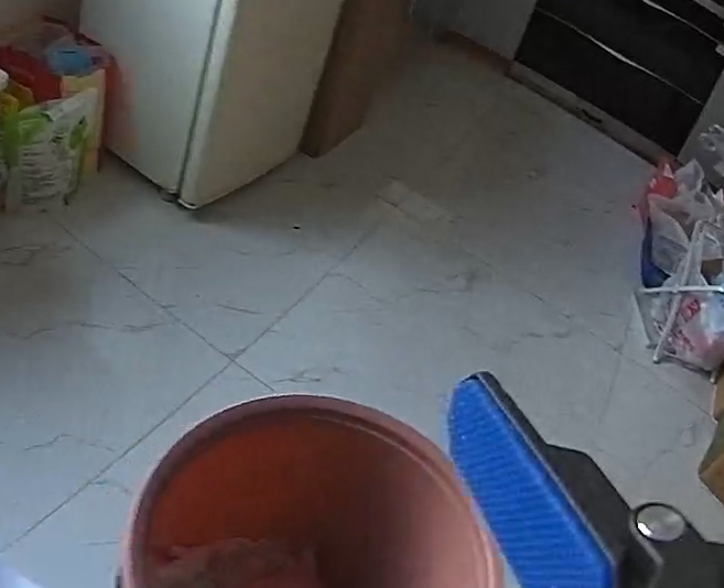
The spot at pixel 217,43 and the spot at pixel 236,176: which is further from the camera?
The spot at pixel 236,176
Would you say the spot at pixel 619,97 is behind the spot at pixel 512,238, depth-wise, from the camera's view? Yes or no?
Yes
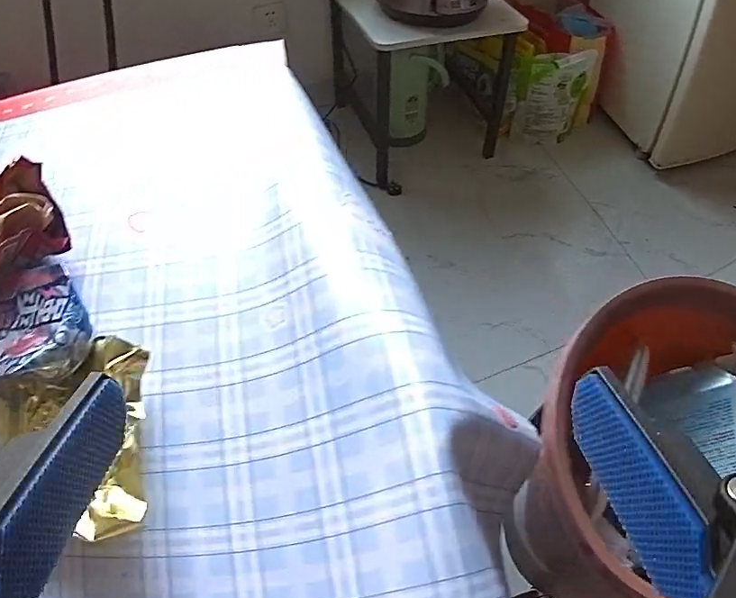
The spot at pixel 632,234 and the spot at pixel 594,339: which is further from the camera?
The spot at pixel 632,234
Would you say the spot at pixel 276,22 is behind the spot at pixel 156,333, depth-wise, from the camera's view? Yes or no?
Yes
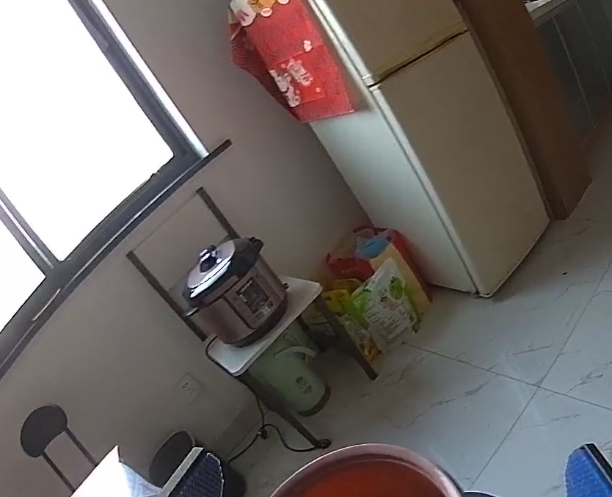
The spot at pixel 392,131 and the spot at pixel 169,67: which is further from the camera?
The spot at pixel 169,67
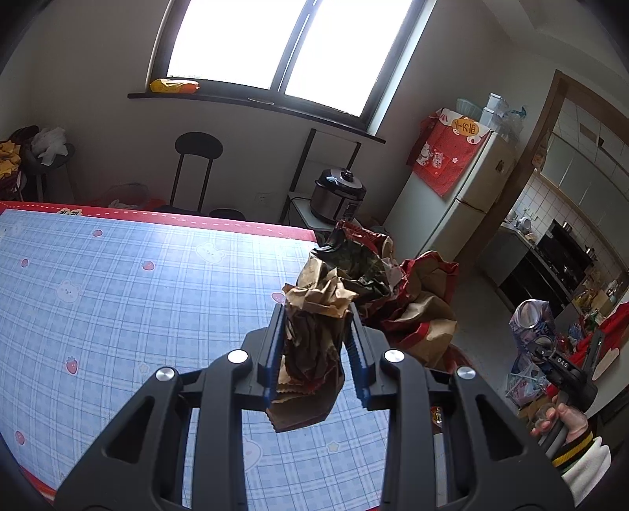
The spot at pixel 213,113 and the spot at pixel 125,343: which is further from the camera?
The spot at pixel 213,113
